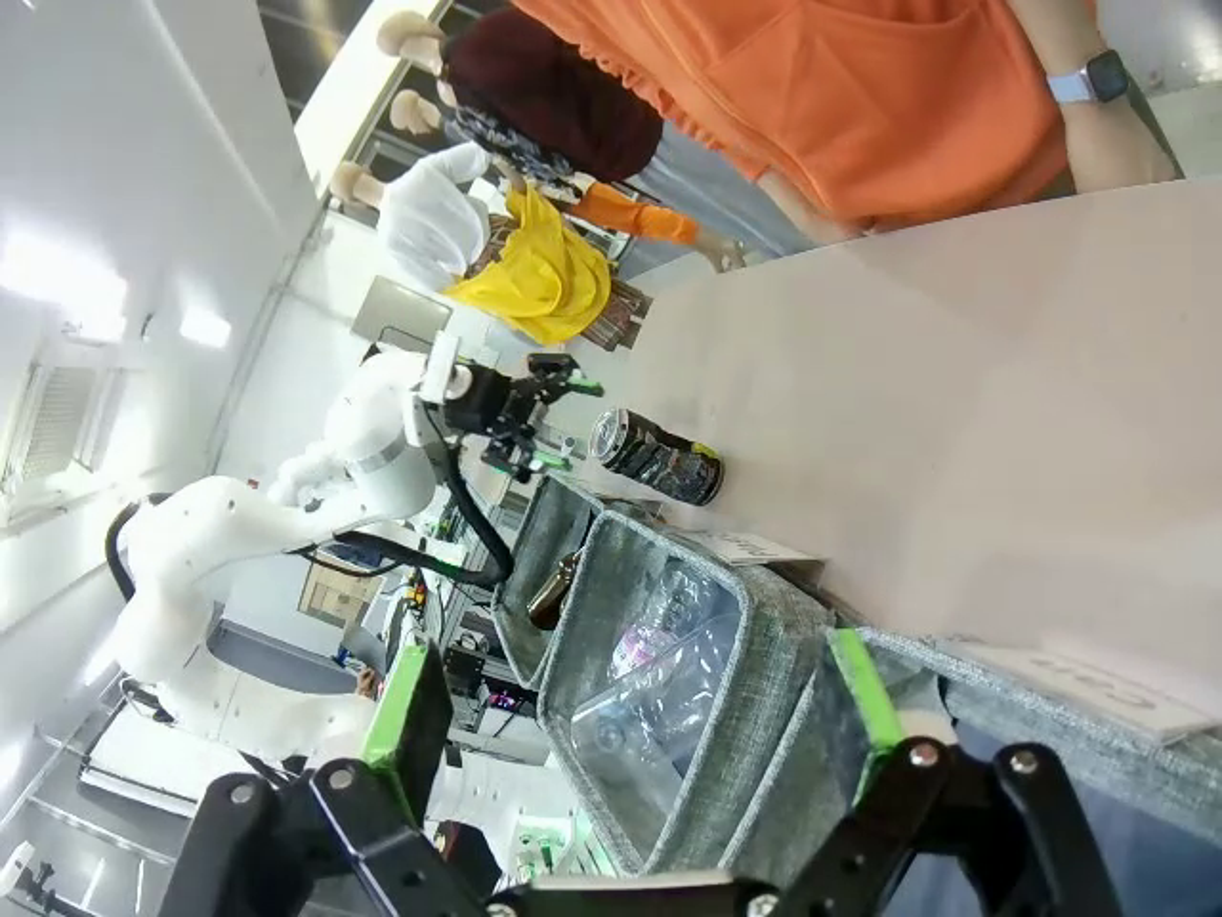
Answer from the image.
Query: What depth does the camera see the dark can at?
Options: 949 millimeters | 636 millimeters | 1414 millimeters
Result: 636 millimeters
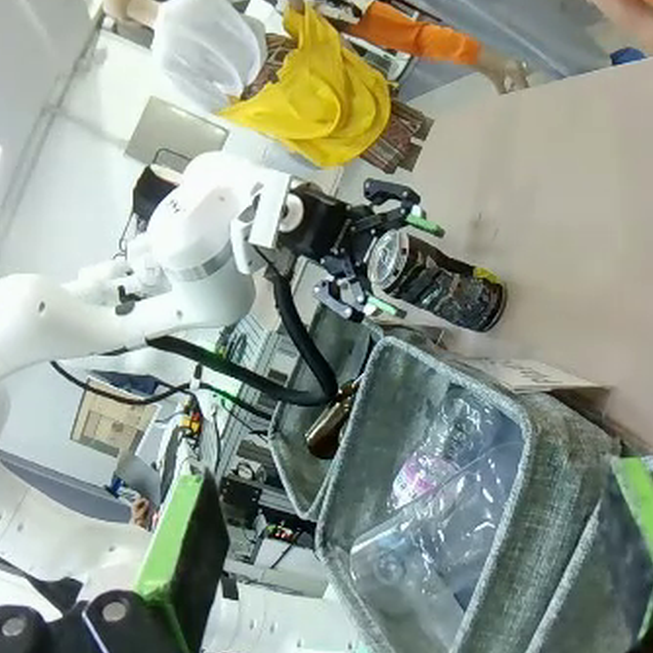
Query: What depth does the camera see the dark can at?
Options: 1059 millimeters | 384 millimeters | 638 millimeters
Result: 638 millimeters
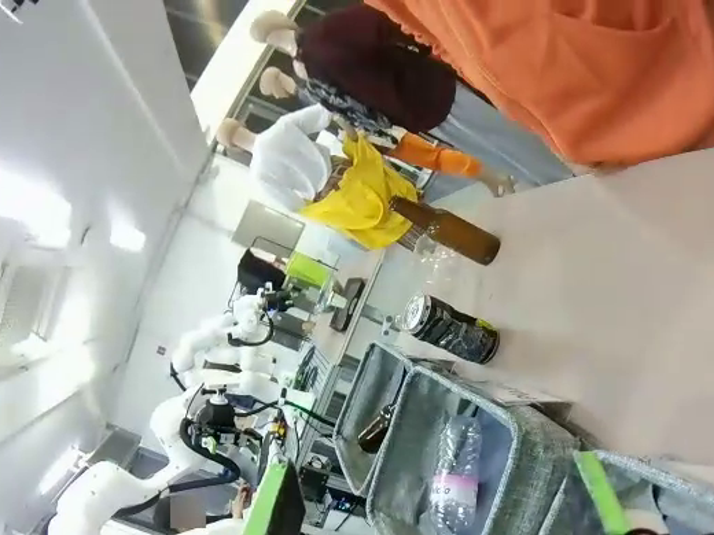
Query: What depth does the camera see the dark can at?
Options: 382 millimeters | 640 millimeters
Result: 640 millimeters
